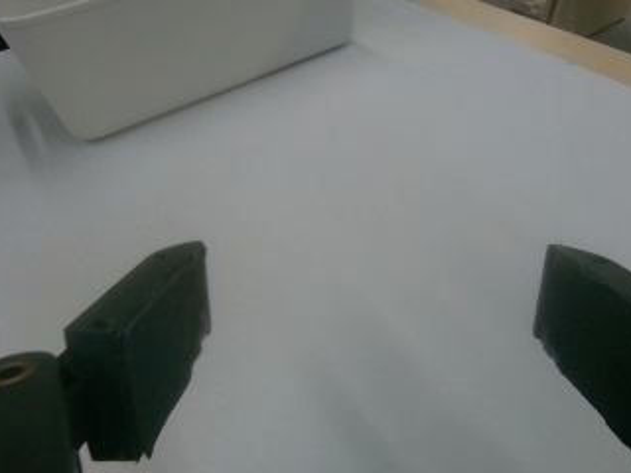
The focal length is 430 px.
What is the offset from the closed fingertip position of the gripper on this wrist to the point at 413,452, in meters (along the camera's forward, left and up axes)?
(0.056, -0.025, -0.079)

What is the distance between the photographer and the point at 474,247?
0.757 feet

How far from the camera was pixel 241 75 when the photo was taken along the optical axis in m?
0.356

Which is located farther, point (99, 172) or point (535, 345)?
point (99, 172)

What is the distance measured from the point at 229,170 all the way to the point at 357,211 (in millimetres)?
96

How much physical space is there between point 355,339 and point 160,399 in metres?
0.138

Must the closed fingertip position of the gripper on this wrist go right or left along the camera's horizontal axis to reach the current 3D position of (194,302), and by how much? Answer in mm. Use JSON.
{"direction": "left", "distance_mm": 38}

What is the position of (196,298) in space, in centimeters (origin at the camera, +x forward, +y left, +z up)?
(8.9, 2.4, -1.3)

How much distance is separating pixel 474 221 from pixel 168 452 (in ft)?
0.628

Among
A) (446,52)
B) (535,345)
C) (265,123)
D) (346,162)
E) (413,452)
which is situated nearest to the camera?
(413,452)

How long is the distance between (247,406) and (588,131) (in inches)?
11.01

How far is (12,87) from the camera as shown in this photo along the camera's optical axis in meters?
0.396

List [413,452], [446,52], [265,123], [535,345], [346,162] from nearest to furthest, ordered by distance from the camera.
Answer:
[413,452]
[535,345]
[346,162]
[265,123]
[446,52]

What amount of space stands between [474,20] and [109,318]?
0.513 m

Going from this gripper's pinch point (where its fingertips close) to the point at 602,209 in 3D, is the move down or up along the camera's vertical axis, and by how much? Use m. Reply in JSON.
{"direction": "up", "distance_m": 0.022}

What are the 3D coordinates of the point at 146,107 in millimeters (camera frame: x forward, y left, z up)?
(330, 128, 98)

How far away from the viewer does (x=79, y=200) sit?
28.9 cm

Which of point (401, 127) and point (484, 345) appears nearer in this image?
point (484, 345)

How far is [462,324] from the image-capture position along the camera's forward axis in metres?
0.201

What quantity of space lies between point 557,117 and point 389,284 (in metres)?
0.191

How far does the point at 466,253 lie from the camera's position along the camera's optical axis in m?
0.229

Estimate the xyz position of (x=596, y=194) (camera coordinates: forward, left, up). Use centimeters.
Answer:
(24.6, -16.6, 2.5)

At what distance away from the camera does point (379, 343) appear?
0.657ft

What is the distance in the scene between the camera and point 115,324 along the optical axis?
65 mm

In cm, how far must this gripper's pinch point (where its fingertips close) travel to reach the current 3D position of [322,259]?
12.5

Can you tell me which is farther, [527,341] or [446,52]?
[446,52]

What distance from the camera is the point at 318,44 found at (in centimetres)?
37.6
